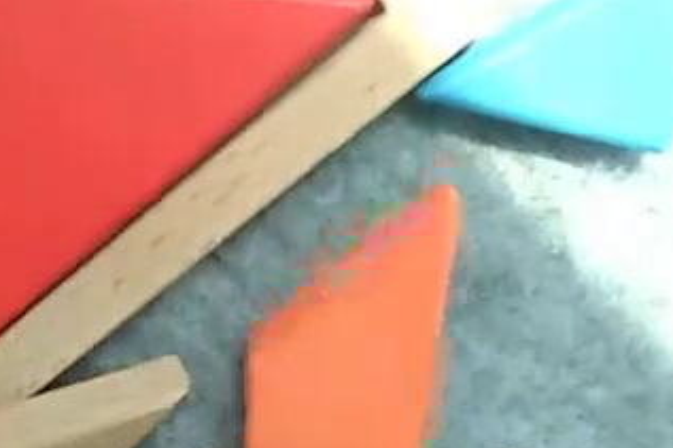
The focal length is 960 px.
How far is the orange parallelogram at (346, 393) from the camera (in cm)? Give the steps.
Physical span ≈ 2.9 cm
Endpoints: (240, 380), (436, 405)
Span in the image = √((436 − 240)² + (405 − 380)²) = 198 px
Distance = focal length × physical span / span in the image = 960 × 2.9 / 198 = 14.1 cm
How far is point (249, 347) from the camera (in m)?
0.14
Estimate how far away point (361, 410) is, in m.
0.14
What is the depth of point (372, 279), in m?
0.13
